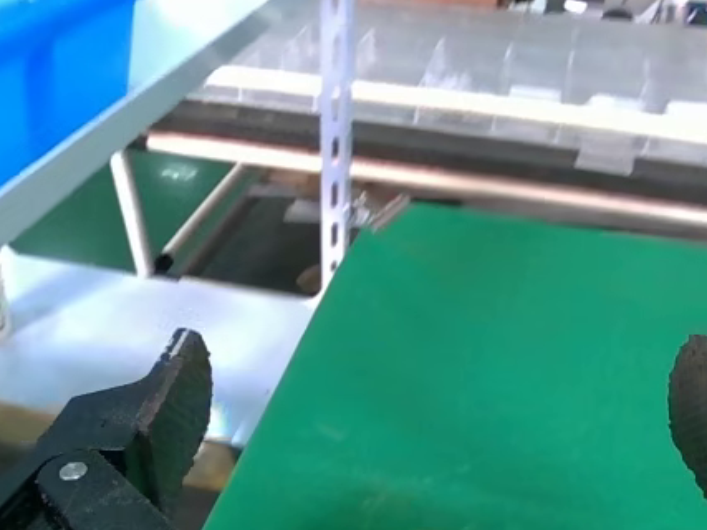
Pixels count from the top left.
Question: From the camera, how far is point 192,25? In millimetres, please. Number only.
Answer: 386

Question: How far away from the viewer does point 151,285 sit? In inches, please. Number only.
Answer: 31

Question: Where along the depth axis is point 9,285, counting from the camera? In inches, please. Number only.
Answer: 31

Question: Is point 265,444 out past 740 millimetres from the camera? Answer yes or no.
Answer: No.

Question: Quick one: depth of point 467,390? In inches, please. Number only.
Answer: 21

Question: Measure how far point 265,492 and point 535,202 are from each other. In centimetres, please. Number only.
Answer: 56

